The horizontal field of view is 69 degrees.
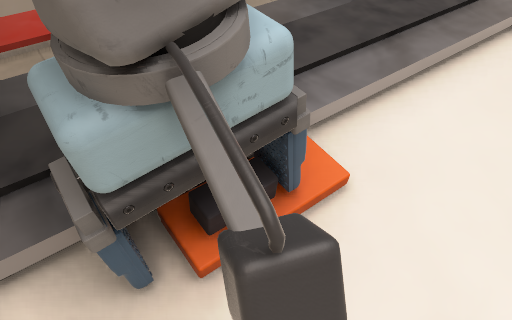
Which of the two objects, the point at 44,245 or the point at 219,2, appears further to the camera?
the point at 44,245

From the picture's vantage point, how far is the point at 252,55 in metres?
0.139

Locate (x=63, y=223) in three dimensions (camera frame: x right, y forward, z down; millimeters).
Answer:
(-105, 204, 34)

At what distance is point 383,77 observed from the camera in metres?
0.313

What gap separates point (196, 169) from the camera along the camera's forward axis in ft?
0.517

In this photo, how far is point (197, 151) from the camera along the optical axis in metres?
0.101

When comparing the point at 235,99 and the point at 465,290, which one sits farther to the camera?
the point at 465,290

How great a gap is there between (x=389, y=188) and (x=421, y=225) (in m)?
0.033

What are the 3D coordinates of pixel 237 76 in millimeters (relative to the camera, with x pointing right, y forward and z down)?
(-7, 139, -31)

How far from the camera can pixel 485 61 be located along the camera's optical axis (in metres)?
0.379

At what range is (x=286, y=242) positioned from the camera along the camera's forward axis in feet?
0.265

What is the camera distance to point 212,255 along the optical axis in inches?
8.15

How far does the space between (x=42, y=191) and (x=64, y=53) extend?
125 millimetres

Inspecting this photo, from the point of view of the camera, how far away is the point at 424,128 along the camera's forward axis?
0.306 meters

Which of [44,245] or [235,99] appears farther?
[44,245]

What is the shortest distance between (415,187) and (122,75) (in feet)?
0.724

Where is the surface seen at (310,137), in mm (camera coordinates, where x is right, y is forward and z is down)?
(42, 290, -17)

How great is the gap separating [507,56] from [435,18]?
85 mm

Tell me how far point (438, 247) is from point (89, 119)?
214 mm

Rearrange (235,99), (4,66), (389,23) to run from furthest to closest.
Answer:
1. (4,66)
2. (389,23)
3. (235,99)

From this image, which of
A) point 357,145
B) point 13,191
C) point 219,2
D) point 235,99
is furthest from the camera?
point 357,145

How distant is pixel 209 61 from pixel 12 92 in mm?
221

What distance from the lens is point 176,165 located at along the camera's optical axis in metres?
0.149
